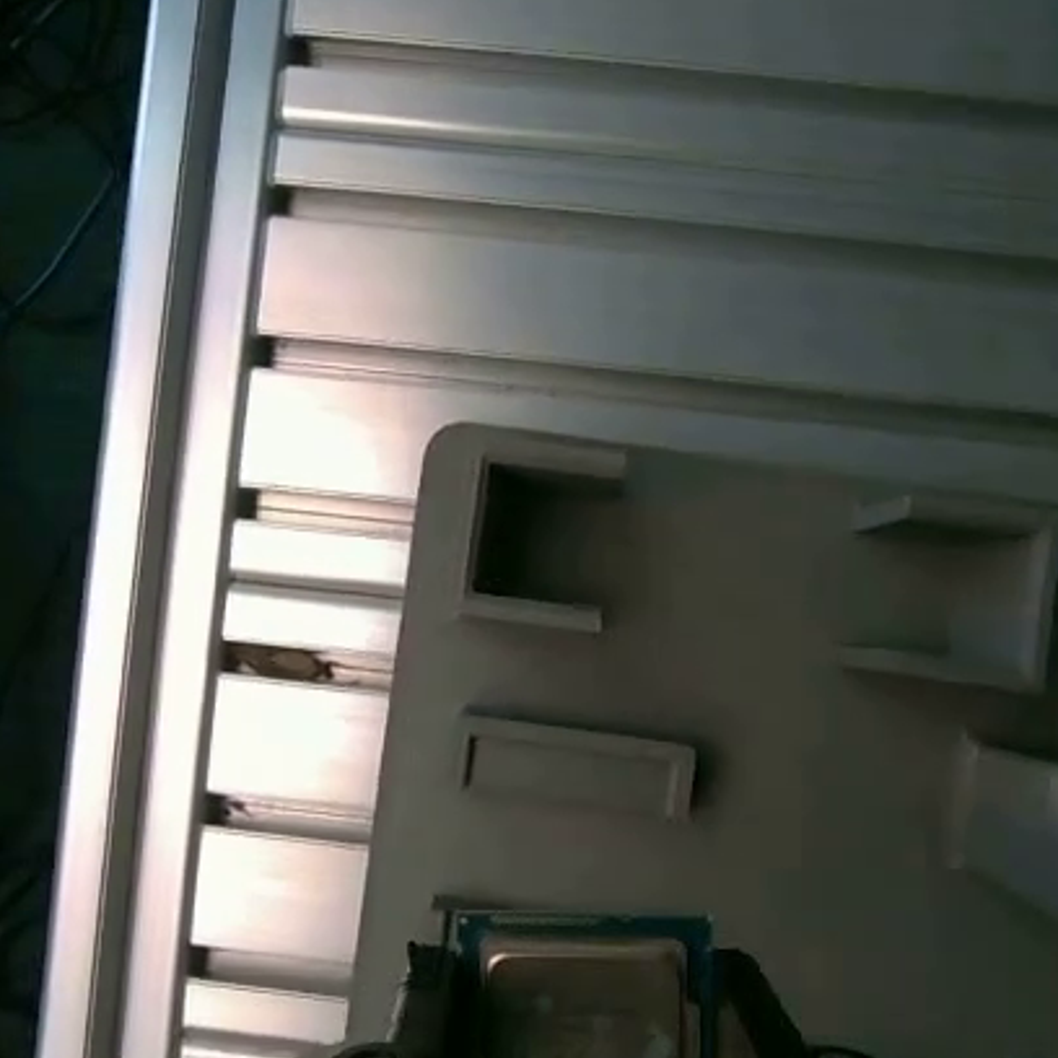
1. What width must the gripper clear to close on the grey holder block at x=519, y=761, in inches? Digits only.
0.7
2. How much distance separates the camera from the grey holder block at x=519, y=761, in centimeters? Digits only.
24.7
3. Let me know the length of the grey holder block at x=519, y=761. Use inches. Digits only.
2.2
